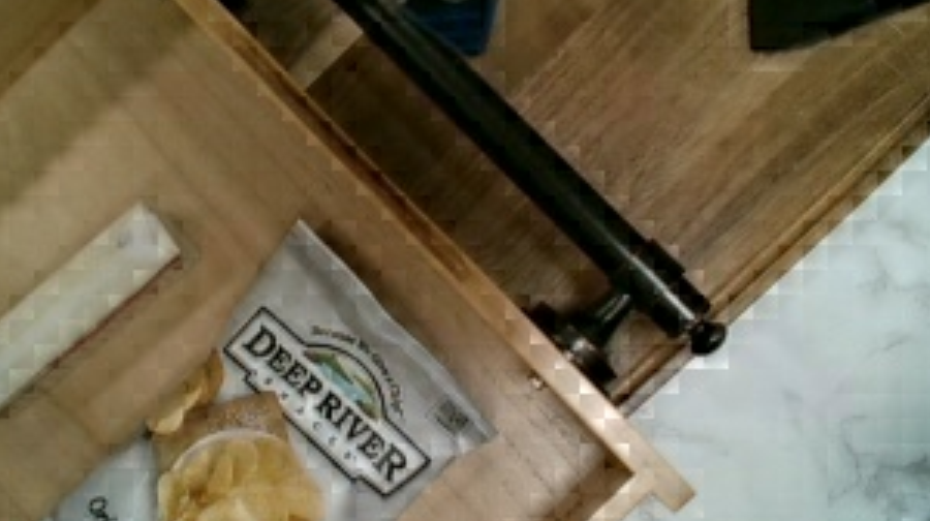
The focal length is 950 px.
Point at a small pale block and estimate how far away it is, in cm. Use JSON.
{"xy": [63, 305], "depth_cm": 41.9}
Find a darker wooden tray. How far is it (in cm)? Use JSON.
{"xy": [692, 122], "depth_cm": 45.6}
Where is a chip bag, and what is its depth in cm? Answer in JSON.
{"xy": [265, 454], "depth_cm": 40.7}
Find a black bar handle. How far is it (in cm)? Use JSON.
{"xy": [506, 156], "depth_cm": 39.2}
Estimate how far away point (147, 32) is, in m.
0.468
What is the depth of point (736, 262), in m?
0.451
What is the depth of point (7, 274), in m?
0.464
